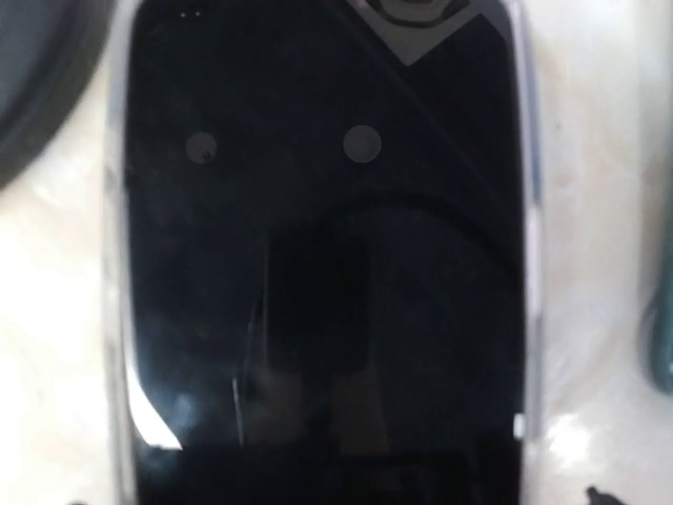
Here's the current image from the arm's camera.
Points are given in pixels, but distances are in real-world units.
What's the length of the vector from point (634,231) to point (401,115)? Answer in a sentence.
That's roughly 6.1 cm.
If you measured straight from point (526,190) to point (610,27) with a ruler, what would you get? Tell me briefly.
Around 4.9 cm, point to point.
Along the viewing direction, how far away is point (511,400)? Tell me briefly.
11.2 cm.
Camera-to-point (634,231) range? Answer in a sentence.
It's roughly 11.5 cm from the lens.
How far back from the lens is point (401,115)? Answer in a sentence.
That's 11.5 cm.
